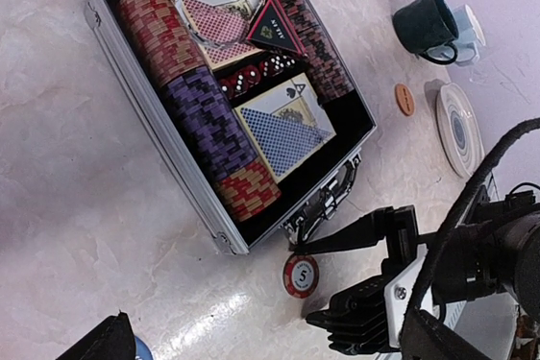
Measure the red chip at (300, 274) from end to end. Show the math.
True size ≈ 3.7 cm
Edge pixels: (300, 255), (300, 298)
Size in the image = 298 - 255 = 43 px
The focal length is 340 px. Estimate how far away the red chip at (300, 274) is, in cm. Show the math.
Depth = focal length * true size / size in the image = 340 * 3.7 / 43 = 29.3 cm
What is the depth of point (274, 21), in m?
0.276
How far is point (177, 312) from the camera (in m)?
0.211
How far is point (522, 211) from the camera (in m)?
0.182
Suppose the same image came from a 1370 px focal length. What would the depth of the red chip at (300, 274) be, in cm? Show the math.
Depth = focal length * true size / size in the image = 1370 * 3.7 / 43 = 117.9 cm
